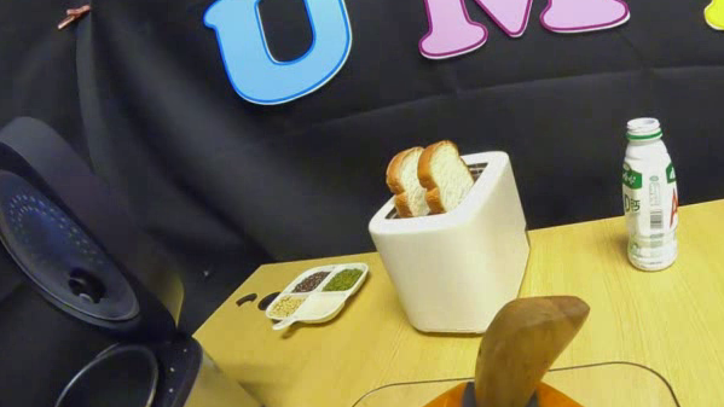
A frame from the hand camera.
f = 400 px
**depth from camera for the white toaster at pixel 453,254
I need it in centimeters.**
36.5 centimetres

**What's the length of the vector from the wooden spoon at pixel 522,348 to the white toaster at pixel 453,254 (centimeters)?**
28.1 centimetres

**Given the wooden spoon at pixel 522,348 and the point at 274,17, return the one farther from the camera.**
the point at 274,17

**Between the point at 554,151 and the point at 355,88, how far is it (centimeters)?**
36.9 centimetres

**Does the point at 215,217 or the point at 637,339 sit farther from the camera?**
the point at 215,217

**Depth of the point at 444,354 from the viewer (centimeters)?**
39.3 centimetres

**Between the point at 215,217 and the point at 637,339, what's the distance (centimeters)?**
85.2 centimetres

